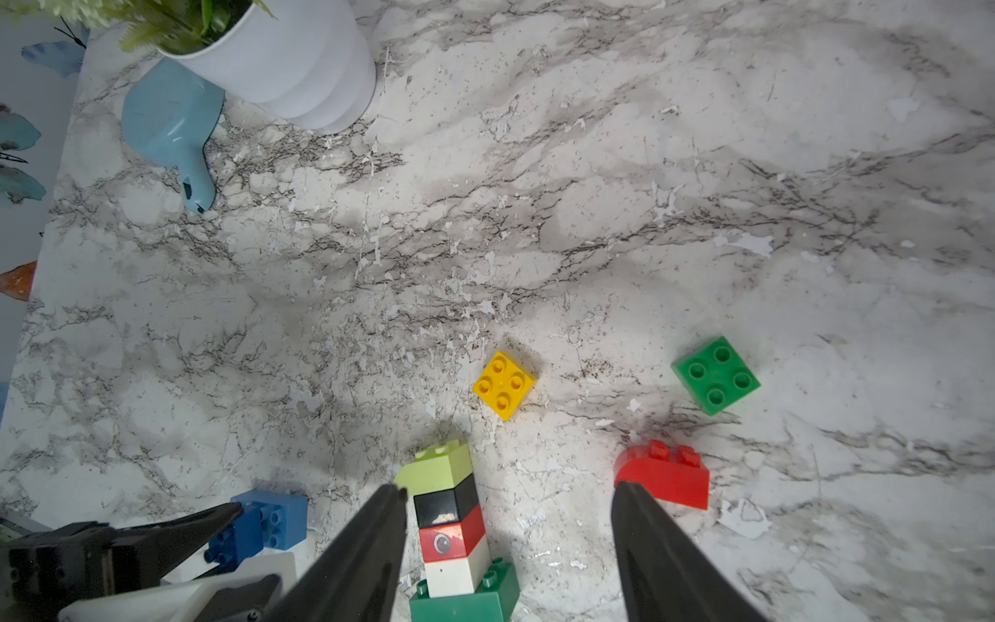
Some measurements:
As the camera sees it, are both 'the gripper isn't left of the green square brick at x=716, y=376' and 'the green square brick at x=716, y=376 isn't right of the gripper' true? no
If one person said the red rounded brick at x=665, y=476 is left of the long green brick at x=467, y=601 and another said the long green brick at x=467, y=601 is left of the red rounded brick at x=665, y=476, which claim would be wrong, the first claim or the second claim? the first claim
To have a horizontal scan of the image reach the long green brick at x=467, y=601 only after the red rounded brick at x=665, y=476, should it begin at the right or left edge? right
